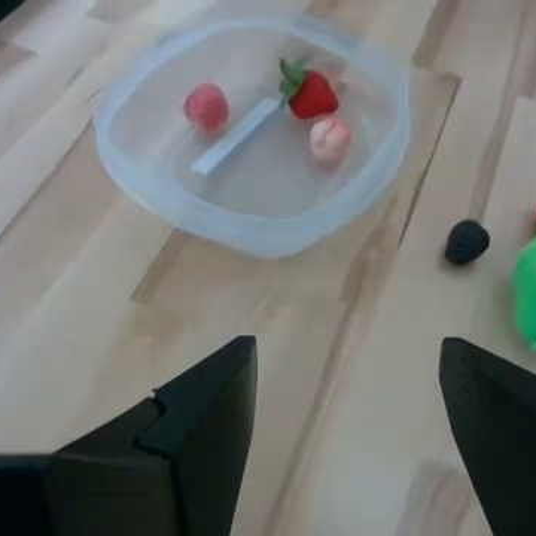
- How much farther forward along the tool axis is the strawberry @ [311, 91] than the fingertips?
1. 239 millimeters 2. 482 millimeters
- 1. 239 millimeters
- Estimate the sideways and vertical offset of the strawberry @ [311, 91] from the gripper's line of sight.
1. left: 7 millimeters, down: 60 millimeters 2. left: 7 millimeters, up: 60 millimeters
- 2. left: 7 millimeters, up: 60 millimeters
